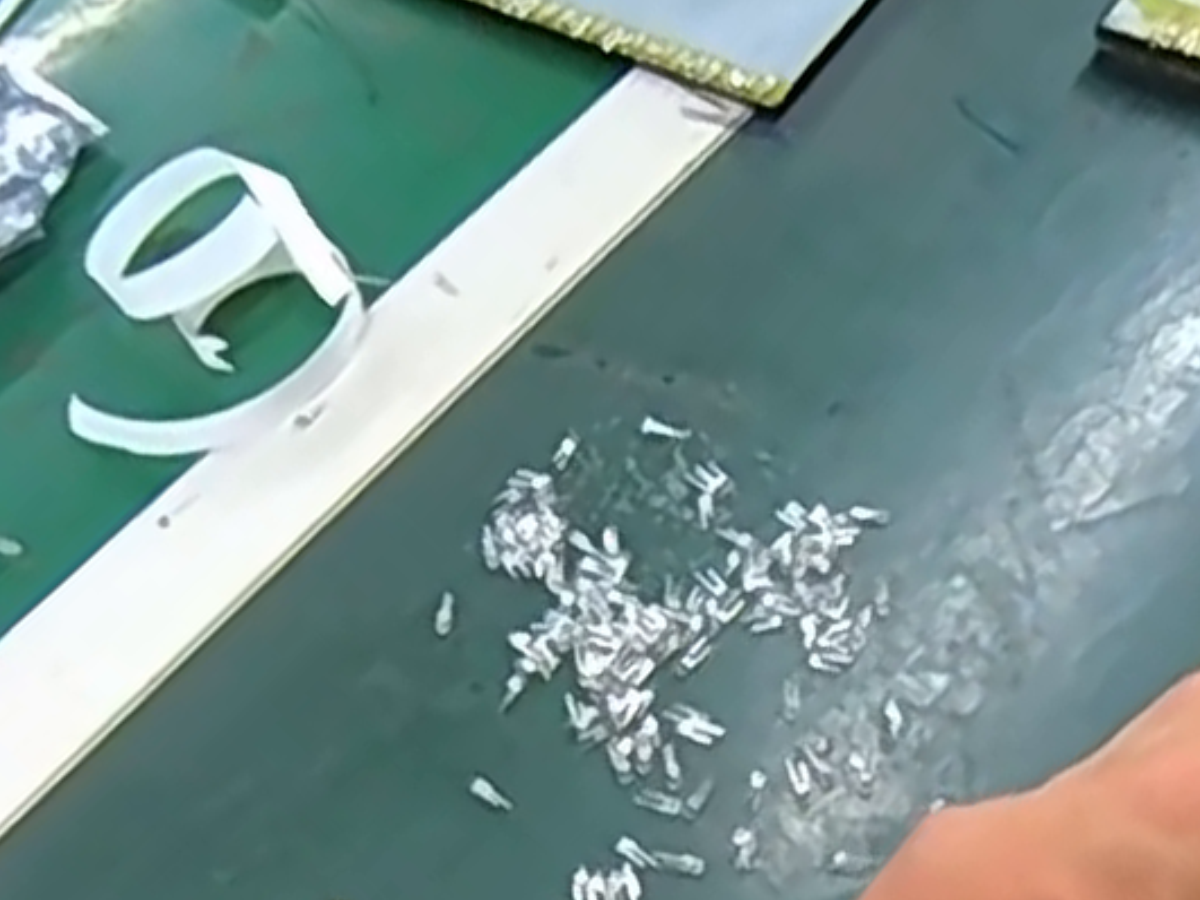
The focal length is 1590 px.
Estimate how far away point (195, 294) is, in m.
0.414
